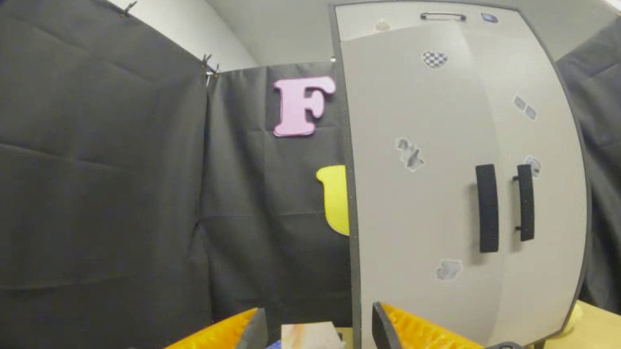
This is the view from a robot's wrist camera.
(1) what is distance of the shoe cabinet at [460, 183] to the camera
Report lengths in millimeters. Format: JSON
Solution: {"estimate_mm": 341}
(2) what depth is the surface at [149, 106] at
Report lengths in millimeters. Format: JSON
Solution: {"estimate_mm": 868}
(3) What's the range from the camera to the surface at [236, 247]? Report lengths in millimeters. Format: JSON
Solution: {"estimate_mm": 1050}
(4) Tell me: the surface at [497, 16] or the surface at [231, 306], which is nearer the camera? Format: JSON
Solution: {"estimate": "surface at [497, 16]"}
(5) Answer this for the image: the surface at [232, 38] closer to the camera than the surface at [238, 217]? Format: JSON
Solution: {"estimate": false}
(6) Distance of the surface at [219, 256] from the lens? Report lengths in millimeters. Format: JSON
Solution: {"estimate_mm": 1047}
